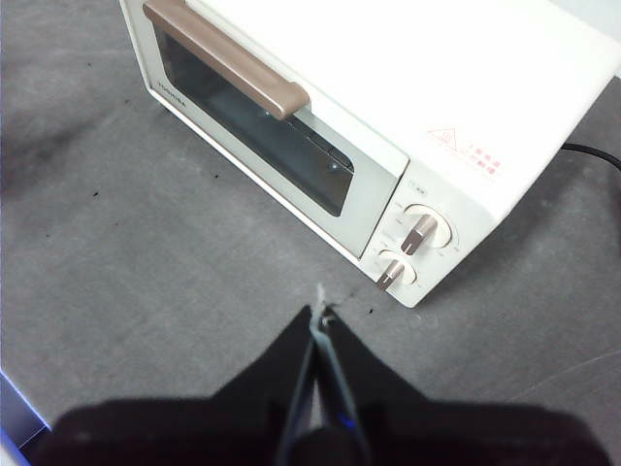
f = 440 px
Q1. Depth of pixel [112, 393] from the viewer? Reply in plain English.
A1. 363 mm, roughly.

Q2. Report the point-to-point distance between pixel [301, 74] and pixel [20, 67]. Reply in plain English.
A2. Looks like 405 mm.

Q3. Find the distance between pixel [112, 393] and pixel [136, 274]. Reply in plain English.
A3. Close to 105 mm.

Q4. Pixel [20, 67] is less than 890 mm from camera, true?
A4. Yes

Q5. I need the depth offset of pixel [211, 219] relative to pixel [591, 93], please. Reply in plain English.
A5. Something like 141 mm.

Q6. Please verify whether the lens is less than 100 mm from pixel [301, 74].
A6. No

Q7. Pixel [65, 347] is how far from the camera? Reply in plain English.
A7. 374 mm from the camera.

